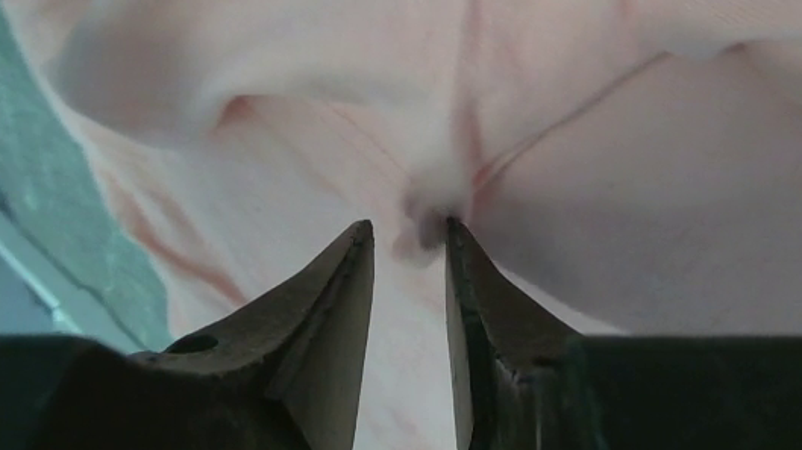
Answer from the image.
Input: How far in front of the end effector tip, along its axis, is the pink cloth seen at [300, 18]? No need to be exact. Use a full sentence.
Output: In the pointing direction, the distance still to close between the jaws and the pink cloth is 34mm.
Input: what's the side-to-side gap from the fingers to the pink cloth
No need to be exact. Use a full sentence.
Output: The side-to-side move that centers the gripper on the pink cloth is 25mm to the left.
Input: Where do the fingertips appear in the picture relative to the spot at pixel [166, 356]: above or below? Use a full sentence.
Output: The fingertips appear above the spot at pixel [166, 356] in the picture.
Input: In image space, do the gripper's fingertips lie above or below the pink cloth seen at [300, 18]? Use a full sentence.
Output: The gripper's fingertips appear below the pink cloth seen at [300, 18] in the shot.
